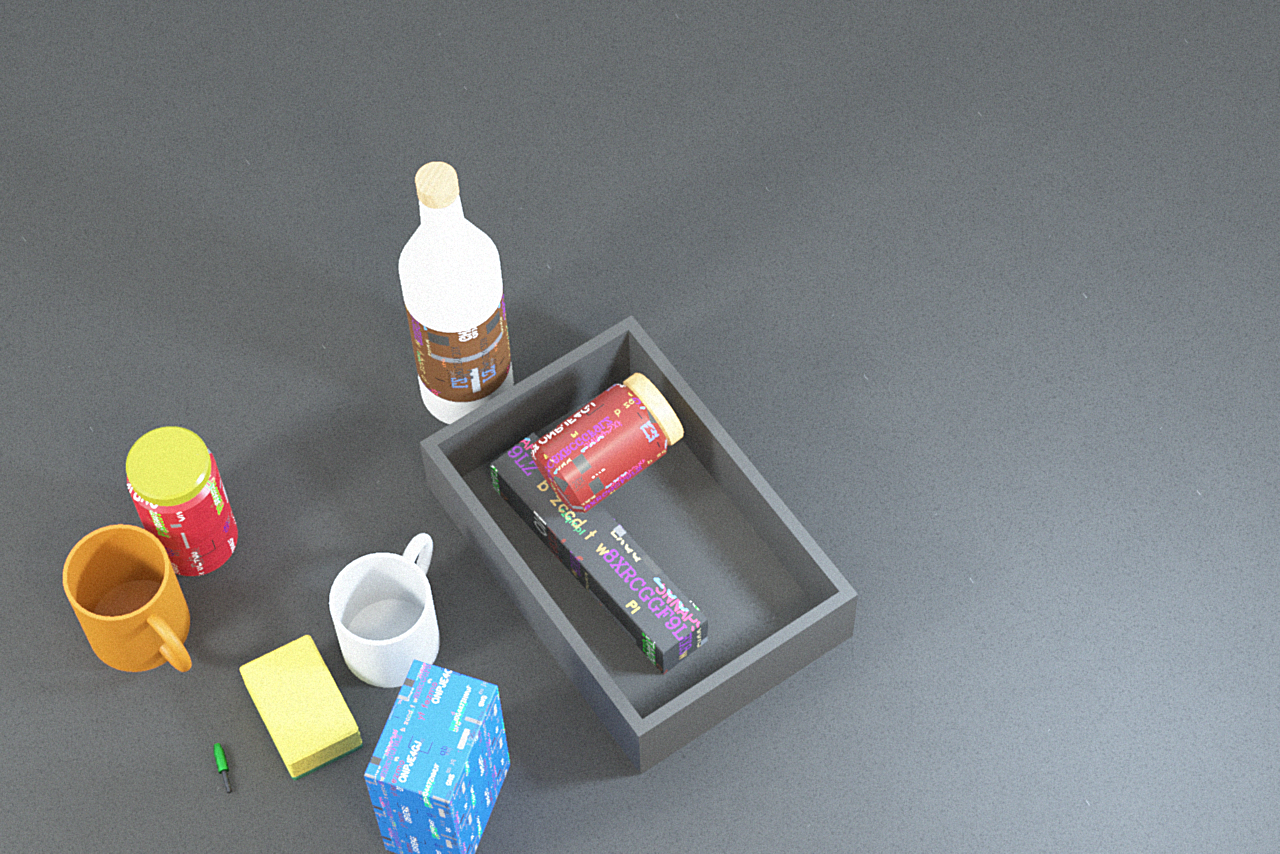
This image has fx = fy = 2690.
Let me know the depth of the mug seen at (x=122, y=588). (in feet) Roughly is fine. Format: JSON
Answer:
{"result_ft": 7}
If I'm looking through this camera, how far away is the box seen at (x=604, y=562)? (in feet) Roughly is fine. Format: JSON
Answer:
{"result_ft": 7}
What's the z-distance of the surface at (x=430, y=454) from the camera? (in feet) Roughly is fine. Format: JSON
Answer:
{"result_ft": 7}
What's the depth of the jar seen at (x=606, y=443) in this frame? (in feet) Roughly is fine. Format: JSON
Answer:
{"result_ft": 7}
